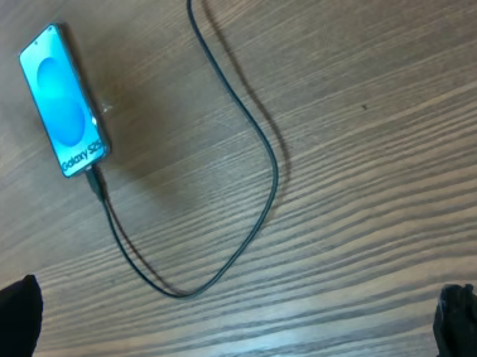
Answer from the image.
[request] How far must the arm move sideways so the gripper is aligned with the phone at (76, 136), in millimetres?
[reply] The side offset from the fingertips to the phone at (76, 136) works out to 164 millimetres to the left.
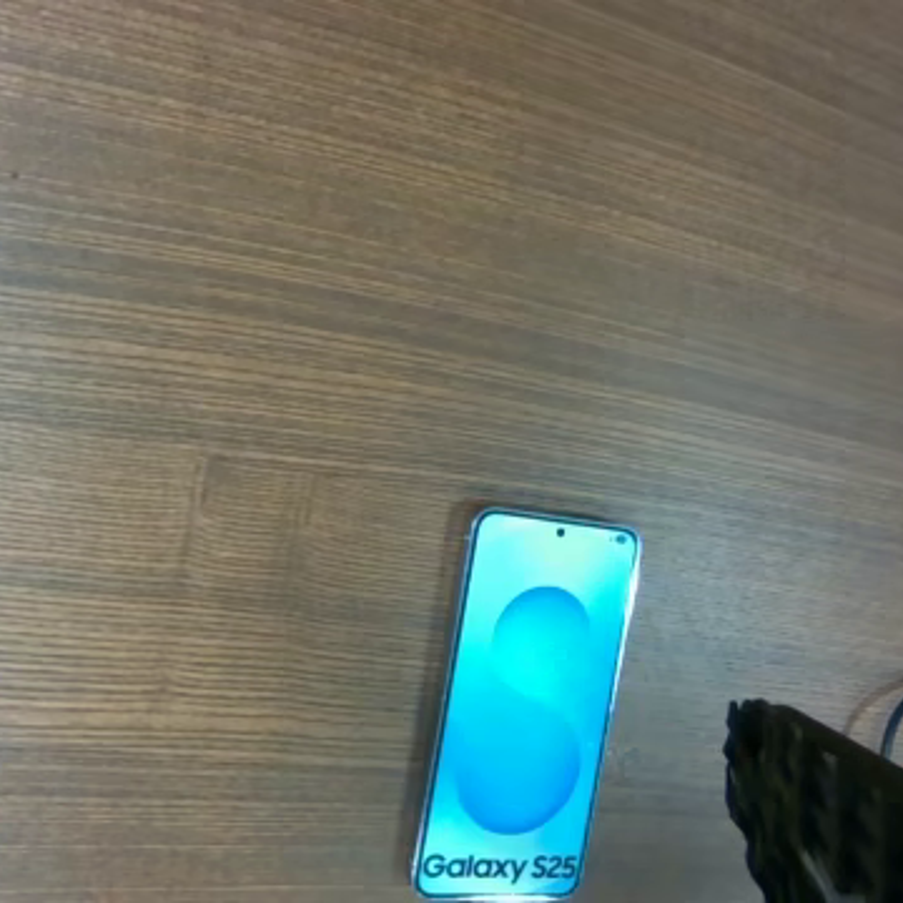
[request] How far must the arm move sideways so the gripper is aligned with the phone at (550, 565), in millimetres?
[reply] The side offset from the fingertips to the phone at (550, 565) works out to 69 millimetres to the right.
